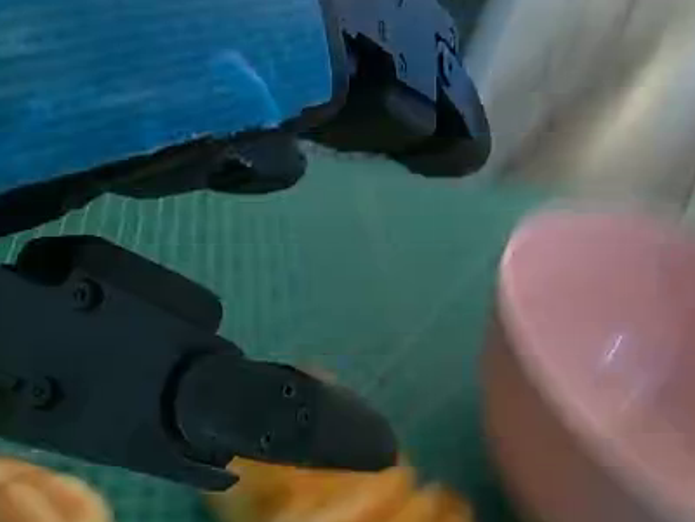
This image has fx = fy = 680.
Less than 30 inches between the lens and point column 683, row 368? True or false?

True

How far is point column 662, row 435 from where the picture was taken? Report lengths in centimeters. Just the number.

33.1

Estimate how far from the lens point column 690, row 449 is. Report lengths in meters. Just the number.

0.325

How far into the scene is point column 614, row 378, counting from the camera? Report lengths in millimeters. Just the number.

343

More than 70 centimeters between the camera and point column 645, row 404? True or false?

False

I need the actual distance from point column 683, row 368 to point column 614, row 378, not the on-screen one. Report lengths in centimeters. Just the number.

3.6

